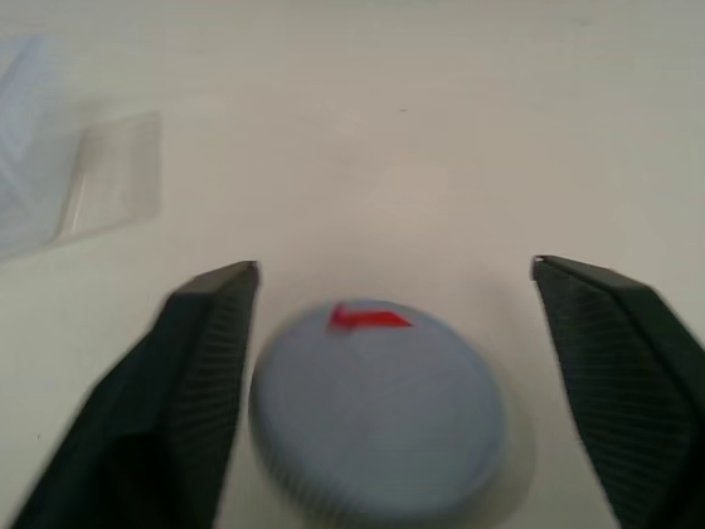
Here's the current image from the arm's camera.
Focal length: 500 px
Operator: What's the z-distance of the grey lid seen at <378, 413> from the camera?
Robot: approximately 8 cm
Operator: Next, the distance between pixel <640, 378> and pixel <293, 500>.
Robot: approximately 6 cm
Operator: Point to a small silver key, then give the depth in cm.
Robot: I'd need a view that shows the small silver key, and this one doesn't.
